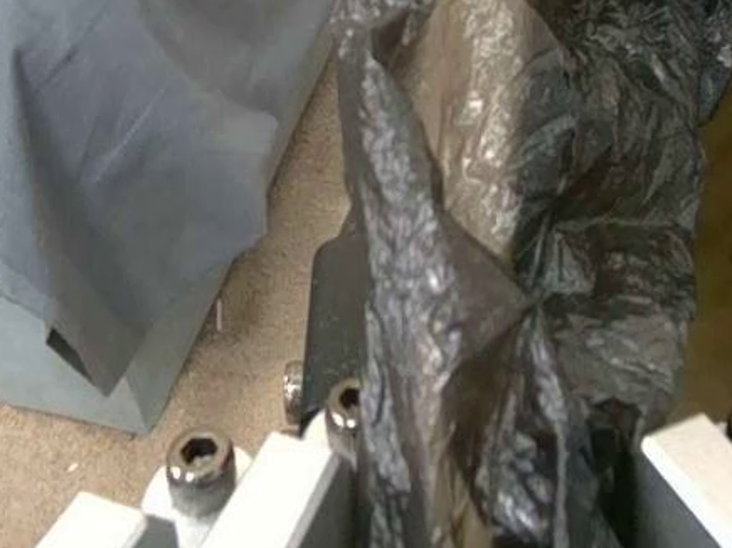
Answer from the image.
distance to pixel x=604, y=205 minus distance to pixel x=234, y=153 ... -400 millimeters.
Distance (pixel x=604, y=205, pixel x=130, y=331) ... 419 millimeters.
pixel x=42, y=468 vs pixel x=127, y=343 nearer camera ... Pixel x=127, y=343.
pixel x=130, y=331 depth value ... 497 millimeters.
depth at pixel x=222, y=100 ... 525 millimeters.
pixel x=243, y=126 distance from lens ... 539 millimeters.
